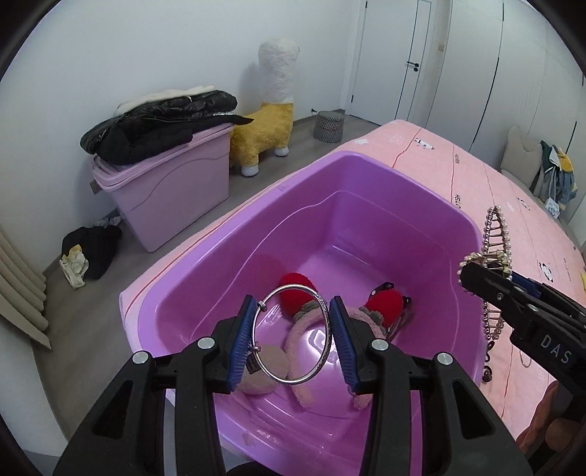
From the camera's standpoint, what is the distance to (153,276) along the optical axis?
1.182 feet

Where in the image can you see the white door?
(412,63)

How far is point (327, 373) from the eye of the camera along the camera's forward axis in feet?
0.909

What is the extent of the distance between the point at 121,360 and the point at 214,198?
938mm

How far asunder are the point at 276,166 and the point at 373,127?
179.5cm

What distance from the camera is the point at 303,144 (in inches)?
72.67

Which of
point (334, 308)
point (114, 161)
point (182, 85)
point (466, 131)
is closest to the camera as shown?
point (334, 308)

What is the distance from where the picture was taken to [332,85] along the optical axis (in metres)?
2.258

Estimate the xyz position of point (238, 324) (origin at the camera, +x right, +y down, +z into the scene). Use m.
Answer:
(-0.024, 0.035, 0.092)

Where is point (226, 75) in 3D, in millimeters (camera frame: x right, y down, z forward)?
(-474, -1200, 1204)

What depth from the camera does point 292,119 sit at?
148.4 cm

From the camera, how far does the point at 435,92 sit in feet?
4.736

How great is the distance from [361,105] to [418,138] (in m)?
2.035

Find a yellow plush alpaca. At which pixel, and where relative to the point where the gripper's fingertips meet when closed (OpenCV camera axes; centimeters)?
[269,121], offset (-16.6, -87.3, 122.7)

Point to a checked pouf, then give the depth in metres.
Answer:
(328, 126), 1.810 metres

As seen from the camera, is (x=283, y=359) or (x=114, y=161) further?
(x=114, y=161)

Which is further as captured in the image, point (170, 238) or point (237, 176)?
point (237, 176)

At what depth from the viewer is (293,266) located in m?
0.353

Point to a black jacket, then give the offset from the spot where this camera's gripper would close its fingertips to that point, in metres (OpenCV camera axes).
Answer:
(160, 124), offset (-0.556, -0.539, 0.589)

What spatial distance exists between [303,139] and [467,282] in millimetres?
2057

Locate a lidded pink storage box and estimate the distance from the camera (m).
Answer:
(164, 190), 0.839 m

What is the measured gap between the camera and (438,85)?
4.503 ft
